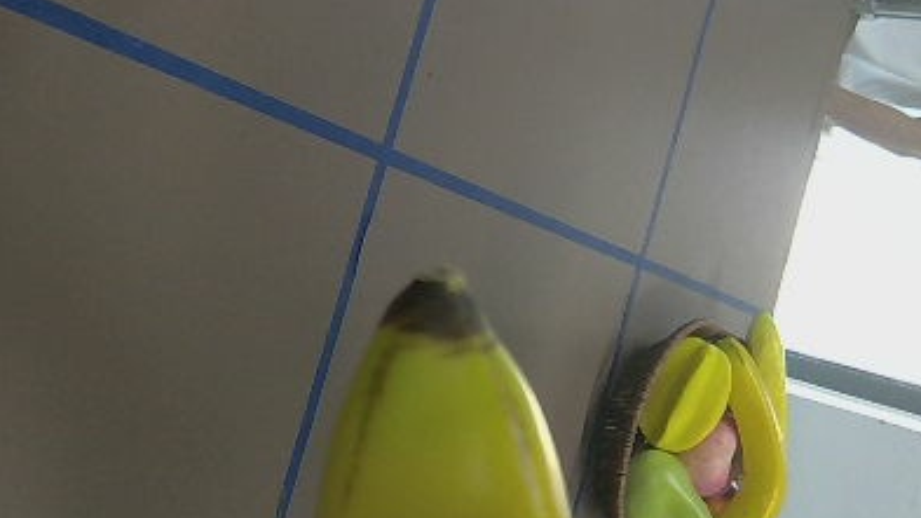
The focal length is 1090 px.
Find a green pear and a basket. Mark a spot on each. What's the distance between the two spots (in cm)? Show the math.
Green pear: at (666, 507), depth ~ 95.8 cm
Basket: at (619, 437), depth ~ 93.8 cm
Offset across the image ~ 8.2 cm
Depth offset = 95.8 - 93.8 = 2.0 cm
Total distance = sqrt(offset across the image**2 + depth offset**2) = sqrt(8.2**2 + 2.0**2) = 8.4 cm
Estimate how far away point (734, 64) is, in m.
1.031
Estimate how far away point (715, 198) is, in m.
1.057
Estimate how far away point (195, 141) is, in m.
0.531
